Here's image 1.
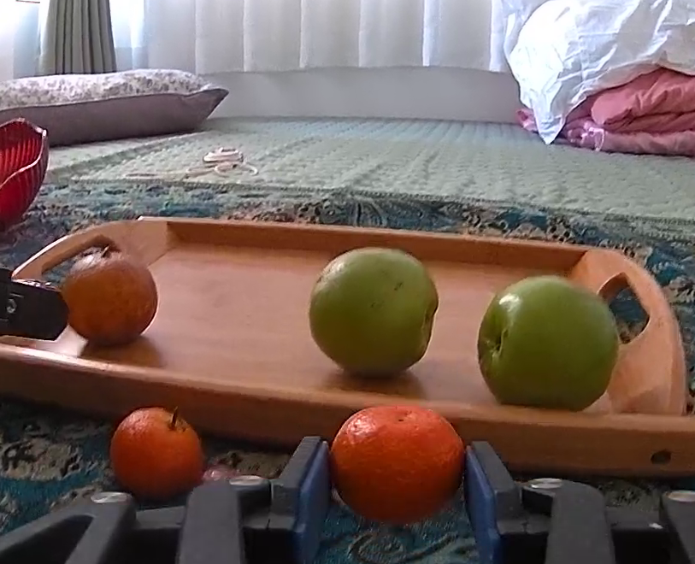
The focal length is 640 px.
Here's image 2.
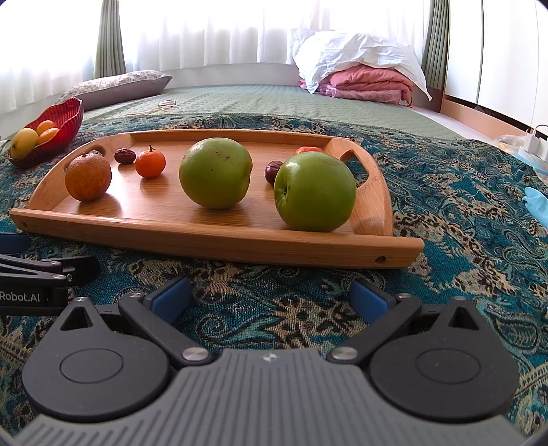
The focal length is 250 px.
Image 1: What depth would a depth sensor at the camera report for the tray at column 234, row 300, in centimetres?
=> roughly 38.5cm
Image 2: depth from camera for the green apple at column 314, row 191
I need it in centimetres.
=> roughly 16.0cm
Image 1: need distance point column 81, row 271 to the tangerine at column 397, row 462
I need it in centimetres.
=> roughly 23.8cm
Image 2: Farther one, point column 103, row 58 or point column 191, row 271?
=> point column 103, row 58
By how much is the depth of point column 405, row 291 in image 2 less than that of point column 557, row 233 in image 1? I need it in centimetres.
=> 40.6cm
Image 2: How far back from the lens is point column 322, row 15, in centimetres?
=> roughly 121.0cm
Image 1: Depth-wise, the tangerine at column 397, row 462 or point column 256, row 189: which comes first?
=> the tangerine at column 397, row 462
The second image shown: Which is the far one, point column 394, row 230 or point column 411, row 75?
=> point column 411, row 75
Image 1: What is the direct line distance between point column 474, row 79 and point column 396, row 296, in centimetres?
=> roughly 156.8cm
